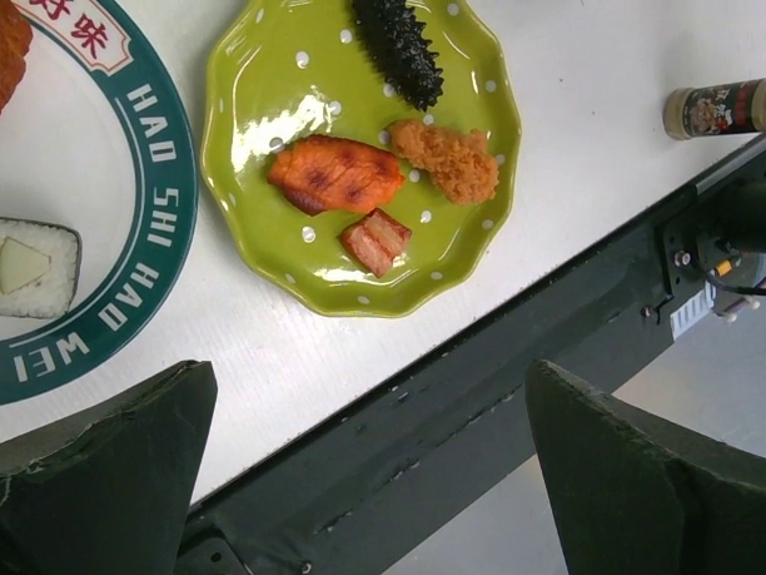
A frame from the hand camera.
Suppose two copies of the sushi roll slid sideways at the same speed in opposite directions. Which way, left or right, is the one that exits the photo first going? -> left
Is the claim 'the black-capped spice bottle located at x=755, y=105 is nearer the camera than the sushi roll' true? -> no
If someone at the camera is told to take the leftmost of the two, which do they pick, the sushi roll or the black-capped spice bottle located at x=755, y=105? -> the sushi roll
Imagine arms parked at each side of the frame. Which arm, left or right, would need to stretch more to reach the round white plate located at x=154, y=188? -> right
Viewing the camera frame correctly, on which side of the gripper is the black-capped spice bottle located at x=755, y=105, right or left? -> right
